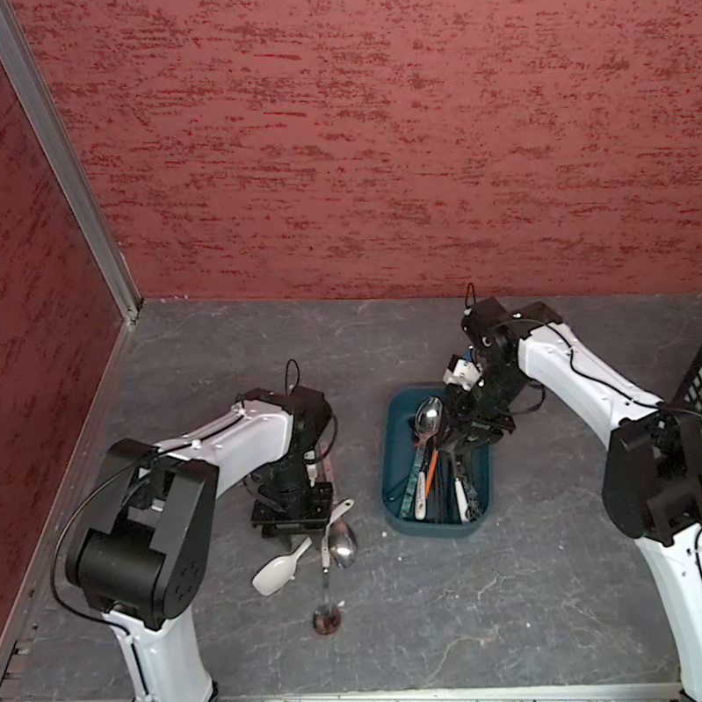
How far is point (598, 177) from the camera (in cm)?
105.1
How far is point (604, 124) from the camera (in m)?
0.975
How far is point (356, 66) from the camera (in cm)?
90.0
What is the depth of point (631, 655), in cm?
83.3
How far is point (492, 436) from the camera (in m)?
0.901
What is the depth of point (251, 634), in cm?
84.5
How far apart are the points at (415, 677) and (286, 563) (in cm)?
23.2
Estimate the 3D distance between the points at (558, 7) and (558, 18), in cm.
1.3
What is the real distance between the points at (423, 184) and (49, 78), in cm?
57.5
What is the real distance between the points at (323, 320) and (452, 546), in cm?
50.3
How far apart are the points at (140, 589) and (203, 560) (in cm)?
5.7
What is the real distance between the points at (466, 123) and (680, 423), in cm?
58.0
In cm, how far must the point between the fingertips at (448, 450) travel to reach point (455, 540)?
13.2
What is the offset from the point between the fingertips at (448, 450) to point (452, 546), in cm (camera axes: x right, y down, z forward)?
0.4, 13.6, -3.3
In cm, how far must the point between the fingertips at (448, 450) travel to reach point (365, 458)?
14.2
